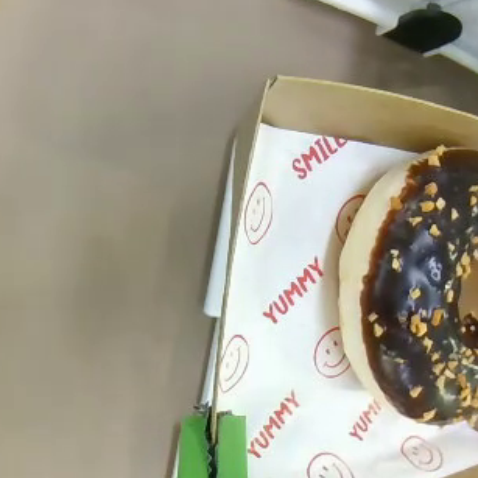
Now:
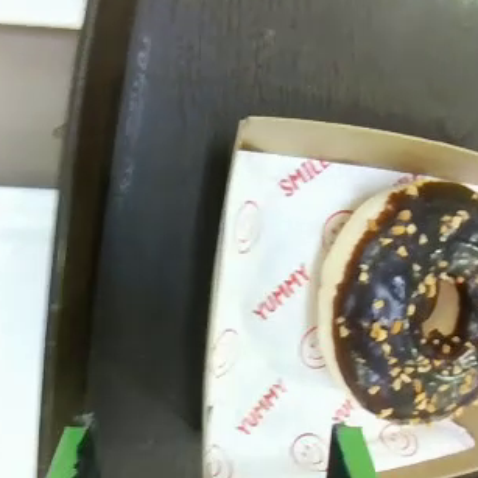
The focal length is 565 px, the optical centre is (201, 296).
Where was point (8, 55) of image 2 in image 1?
[315, 27]
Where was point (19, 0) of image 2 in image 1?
out of view
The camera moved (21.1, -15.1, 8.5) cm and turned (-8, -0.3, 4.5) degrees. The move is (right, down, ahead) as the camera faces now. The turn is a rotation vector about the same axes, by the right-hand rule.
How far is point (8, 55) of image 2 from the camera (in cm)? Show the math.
Same point in image 1: (315, 27)
Lens distortion: too large to triangulate
Depth ≈ 33.7 cm
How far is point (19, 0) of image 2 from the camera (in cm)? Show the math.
Same point in image 1: out of view, so can't triangulate
Depth ≈ 30.9 cm
